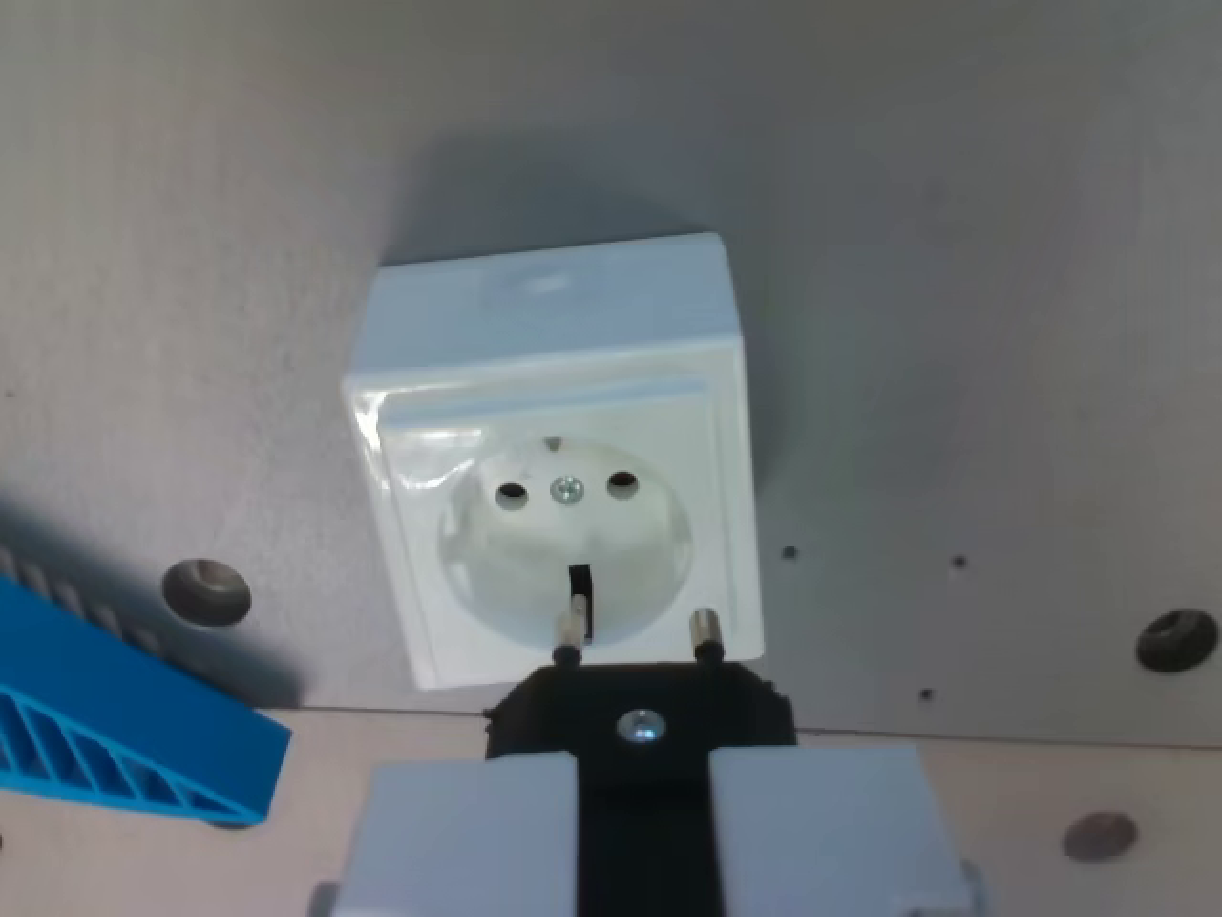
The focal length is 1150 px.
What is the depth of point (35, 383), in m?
0.224
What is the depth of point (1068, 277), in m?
0.213
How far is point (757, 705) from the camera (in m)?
0.116
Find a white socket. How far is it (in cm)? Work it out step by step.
Pixel: (545, 400)
Edges: (366, 481), (746, 444)
Apparent span = sqrt((746 - 366)^2 + (481 - 444)^2) = 382 px
Physical span: about 5.9 cm
Distance = focal length * physical span / apparent span = 1150 * 5.9 / 382 = 17.8 cm
